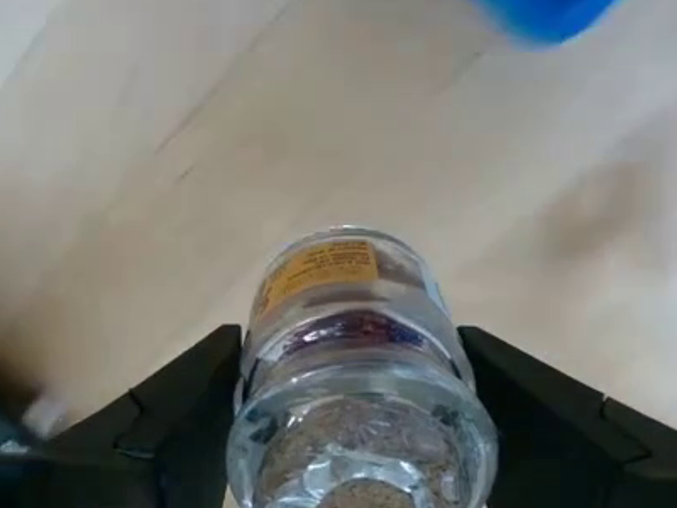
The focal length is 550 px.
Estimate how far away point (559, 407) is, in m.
0.071
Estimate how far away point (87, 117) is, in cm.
16.6
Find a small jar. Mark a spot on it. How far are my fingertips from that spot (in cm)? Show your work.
Where the fingertips would meet: pixel (345, 350), depth ~ 11.0 cm
Small jar: pixel (363, 451), depth ~ 7.1 cm
Ahead = object depth - fingertip depth = 7.1 - 11.0 = -3.9 cm
Right of the fingertips ~ -0.1 cm
Down from the fingertips ~ 0.6 cm
Straight-line distance = sqrt(ahead**2 + right**2 + down**2) = sqrt((-3.9)**2 + (-0.1)**2 + 0.6**2) = 3.9 cm
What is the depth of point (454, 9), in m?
0.148
